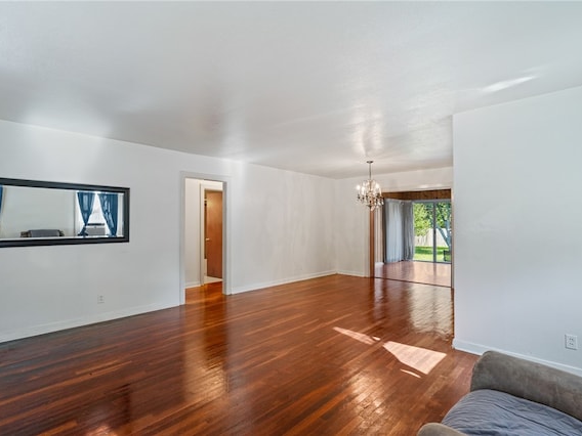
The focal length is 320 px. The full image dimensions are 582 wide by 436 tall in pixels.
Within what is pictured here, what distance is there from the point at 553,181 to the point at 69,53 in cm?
418

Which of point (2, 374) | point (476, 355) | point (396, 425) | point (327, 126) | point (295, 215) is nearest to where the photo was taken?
point (396, 425)

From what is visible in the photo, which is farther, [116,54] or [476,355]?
[476,355]

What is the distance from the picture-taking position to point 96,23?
6.04ft

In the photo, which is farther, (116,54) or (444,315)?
(444,315)

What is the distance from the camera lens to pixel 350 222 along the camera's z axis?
27.4 ft

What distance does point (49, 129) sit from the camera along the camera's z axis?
12.7 feet

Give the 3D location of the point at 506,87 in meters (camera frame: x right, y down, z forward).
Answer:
(1.93, -1.17, 2.92)

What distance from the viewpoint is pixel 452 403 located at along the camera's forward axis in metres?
2.44

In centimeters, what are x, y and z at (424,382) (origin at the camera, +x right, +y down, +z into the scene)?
(115, 142, 277)

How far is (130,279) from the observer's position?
4.63m

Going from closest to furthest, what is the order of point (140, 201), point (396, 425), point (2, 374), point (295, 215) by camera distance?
point (396, 425) → point (2, 374) → point (140, 201) → point (295, 215)

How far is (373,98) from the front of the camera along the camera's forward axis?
3122 mm

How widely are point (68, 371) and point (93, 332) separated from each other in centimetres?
111

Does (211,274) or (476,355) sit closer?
(476,355)

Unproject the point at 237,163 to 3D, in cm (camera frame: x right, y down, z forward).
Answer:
(-107, -109, 620)

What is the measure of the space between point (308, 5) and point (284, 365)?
291 centimetres

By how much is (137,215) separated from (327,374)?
356 cm

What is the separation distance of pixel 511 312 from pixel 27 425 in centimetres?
419

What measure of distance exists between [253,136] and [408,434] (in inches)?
144

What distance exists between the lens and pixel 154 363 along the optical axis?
9.97 feet

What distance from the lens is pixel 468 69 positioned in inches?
101

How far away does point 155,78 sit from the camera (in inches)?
101
